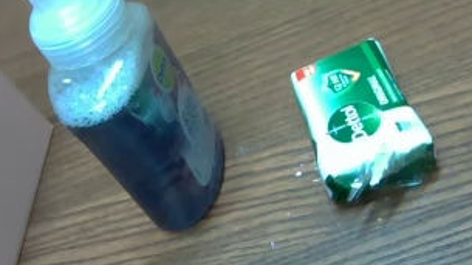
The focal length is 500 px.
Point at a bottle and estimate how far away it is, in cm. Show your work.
Pixel: (124, 99)
Edges: (49, 87), (158, 28)
Size in the image = √((158 - 49)² + (87 - 28)²) = 124 px
Physical size ≈ 5.4 cm
Distance = focal length · physical size / size in the image = 500 · 5.4 / 124 = 21.8 cm
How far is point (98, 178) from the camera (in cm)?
32.7
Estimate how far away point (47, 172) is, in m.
0.344
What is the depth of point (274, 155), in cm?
29.5
